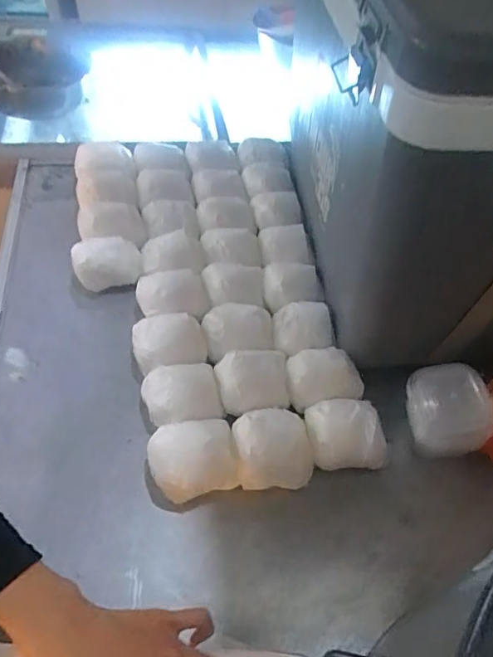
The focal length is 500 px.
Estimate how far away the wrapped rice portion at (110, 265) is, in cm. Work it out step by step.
Edges: (71, 264), (142, 264)
Actual span ~ 9.0 cm
Apparent span = 142 - 71 = 71 px
Distance = focal length * actual span / apparent span = 500 * 9.0 / 71 = 63.4 cm
